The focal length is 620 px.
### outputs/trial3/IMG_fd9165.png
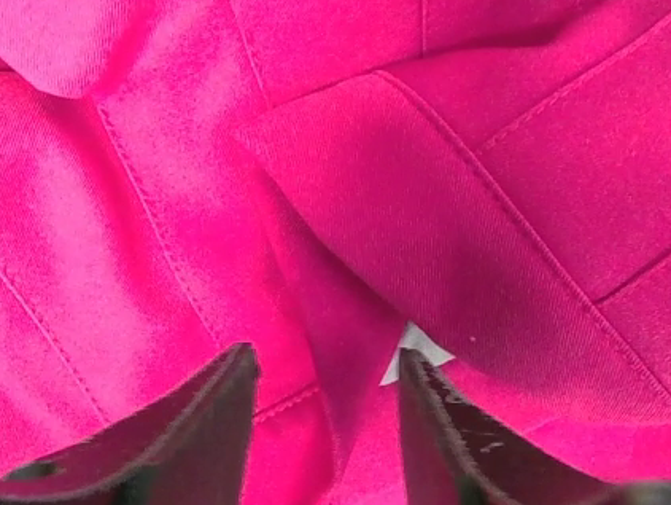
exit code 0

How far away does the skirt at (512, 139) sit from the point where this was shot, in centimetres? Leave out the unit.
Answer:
12.8
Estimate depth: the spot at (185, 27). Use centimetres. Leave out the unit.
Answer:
15.6
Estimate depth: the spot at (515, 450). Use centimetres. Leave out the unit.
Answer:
8.4
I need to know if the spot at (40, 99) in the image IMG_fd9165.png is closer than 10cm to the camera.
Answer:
no
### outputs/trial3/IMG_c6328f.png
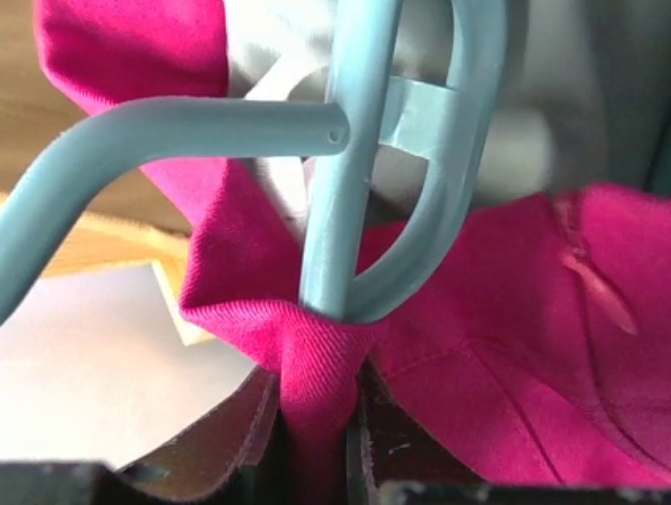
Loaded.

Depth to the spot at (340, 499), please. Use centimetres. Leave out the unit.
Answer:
10.3
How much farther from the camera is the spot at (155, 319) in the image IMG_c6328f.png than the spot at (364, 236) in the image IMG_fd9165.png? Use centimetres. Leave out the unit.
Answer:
58.5
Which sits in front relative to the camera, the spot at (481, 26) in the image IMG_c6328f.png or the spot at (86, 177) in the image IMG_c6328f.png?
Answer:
spot at (86, 177) in the image IMG_c6328f.png
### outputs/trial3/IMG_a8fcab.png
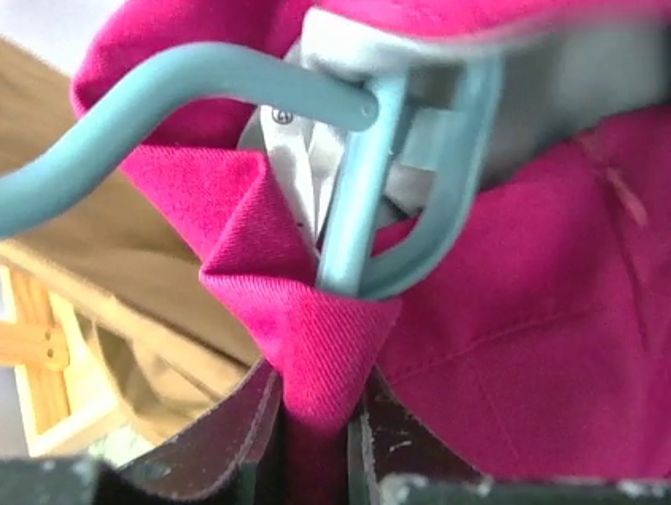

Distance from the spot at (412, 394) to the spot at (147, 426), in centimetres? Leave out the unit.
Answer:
45.4
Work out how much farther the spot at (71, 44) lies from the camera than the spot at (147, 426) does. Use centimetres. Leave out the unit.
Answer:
14.2
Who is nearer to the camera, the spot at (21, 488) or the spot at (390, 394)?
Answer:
spot at (21, 488)
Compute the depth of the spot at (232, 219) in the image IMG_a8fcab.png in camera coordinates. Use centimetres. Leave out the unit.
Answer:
11.1
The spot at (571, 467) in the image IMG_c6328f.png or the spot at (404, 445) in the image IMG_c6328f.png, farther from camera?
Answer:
spot at (571, 467) in the image IMG_c6328f.png
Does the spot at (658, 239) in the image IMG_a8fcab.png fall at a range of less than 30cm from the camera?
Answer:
yes
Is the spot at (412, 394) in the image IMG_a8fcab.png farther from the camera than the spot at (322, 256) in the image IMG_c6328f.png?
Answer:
yes
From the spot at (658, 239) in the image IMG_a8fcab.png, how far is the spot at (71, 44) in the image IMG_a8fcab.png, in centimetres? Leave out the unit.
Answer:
68.3
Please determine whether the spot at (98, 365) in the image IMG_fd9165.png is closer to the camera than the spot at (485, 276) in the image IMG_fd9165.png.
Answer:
no
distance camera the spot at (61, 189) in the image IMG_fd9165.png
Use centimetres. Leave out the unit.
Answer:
16.2
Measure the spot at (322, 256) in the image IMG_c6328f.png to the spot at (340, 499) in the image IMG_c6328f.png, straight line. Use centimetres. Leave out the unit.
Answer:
4.1
